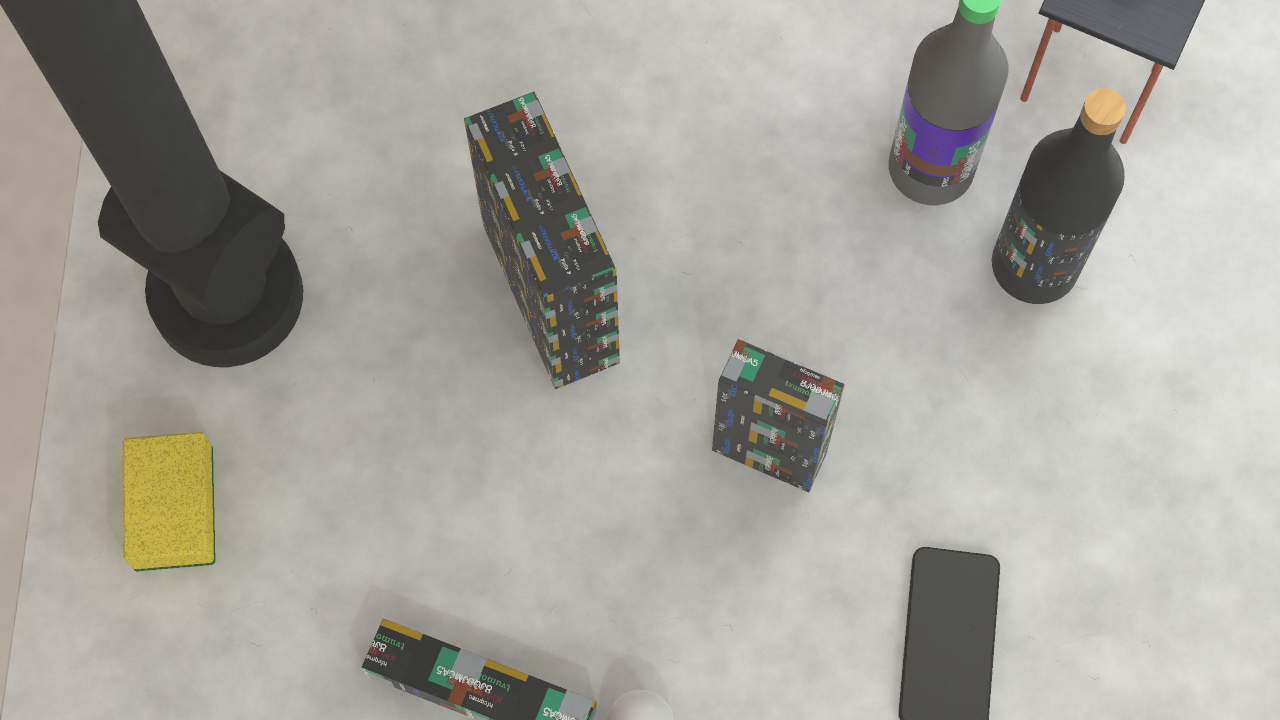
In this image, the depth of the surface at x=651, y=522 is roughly 5.9 feet.
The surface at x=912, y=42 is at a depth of 6.4 feet.
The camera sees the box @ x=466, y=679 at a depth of 5.6 feet.
